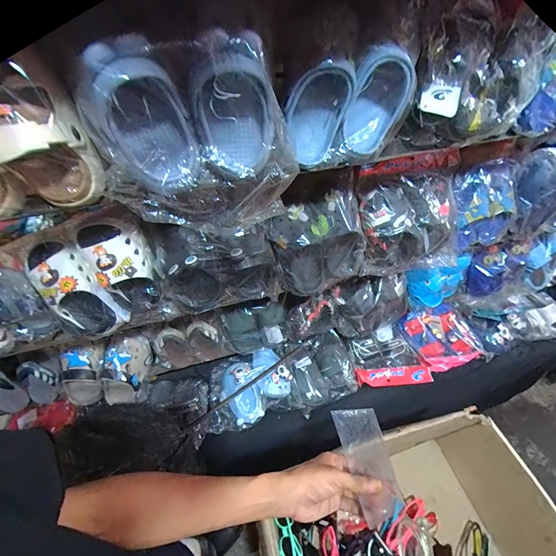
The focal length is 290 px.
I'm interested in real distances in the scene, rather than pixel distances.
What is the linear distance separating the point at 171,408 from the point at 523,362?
0.965 metres

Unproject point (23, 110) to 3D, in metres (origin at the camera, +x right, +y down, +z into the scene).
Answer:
(-0.239, -0.157, 0.274)

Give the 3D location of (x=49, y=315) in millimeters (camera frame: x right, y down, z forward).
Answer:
(-370, 60, 473)

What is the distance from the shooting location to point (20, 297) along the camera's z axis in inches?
17.34

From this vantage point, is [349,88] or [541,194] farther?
[541,194]

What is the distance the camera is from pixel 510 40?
35.2cm

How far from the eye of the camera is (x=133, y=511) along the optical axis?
33.1 centimetres

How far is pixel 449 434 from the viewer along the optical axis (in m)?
0.761

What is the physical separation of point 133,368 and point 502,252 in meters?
0.951

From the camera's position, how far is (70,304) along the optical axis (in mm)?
456

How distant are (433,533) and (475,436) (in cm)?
24.9

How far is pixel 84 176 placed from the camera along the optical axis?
32.3 cm

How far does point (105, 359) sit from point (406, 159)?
727 millimetres

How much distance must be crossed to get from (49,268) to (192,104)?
333 millimetres

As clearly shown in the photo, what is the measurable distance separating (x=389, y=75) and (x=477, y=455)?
0.819m

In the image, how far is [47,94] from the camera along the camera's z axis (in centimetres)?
28.7

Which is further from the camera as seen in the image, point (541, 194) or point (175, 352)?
point (175, 352)

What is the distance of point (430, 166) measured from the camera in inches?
21.69

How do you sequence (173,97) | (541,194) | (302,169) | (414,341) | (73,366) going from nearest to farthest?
(173,97) → (302,169) → (541,194) → (73,366) → (414,341)

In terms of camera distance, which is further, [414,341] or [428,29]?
[414,341]

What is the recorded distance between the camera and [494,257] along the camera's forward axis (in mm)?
762

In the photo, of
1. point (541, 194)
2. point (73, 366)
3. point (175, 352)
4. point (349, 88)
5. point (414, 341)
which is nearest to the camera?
point (349, 88)

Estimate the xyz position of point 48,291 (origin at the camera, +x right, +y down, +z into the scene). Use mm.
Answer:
(-344, 20, 439)
